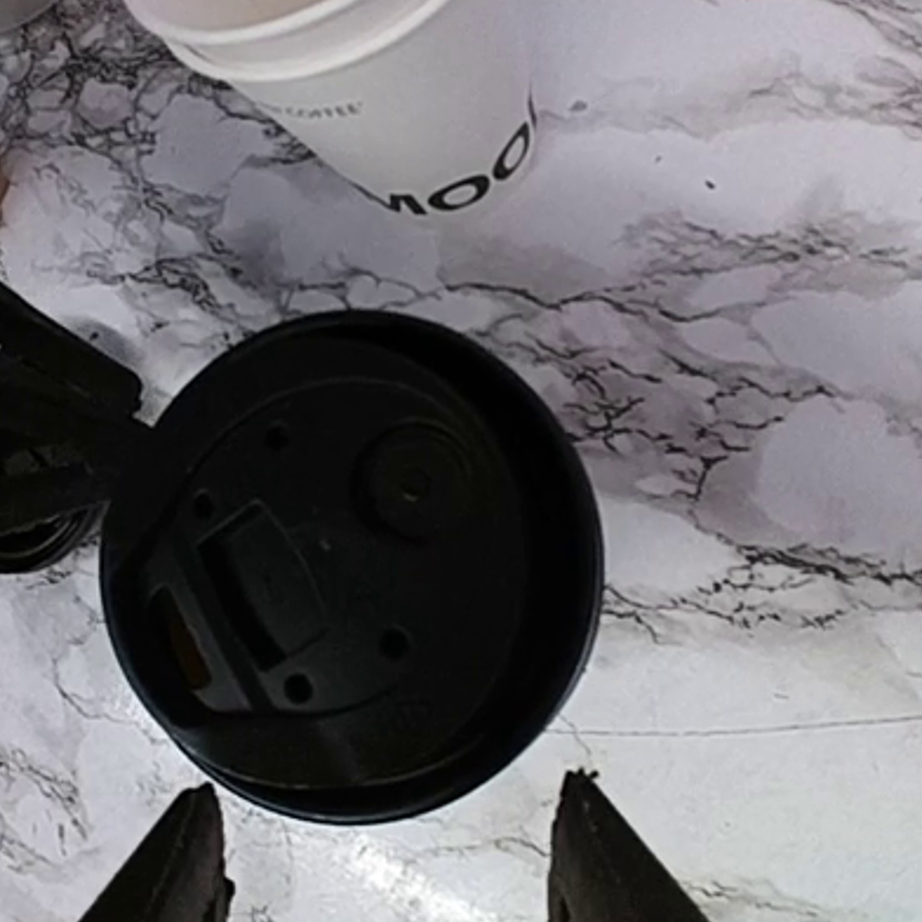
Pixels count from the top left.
[INFO] the white cup near (384,3) camera range (mm): 144
[INFO] the black lid near (353,568) aperture needed (mm): 79
[INFO] depth of the black lid near (353,568) (mm): 120
